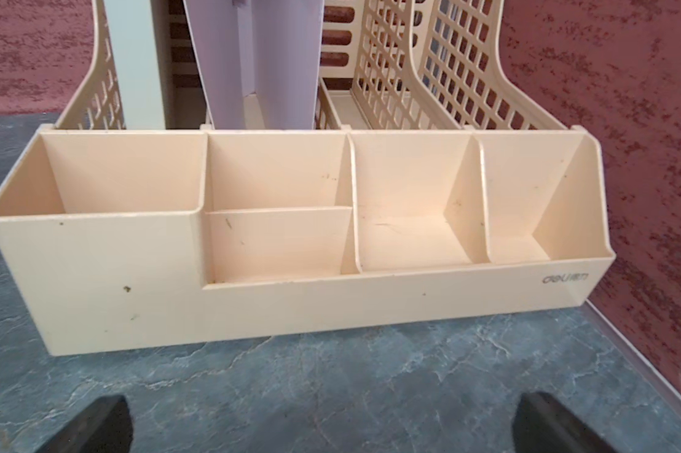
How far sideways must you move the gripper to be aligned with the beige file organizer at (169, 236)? 65 mm left
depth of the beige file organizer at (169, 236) 181 mm
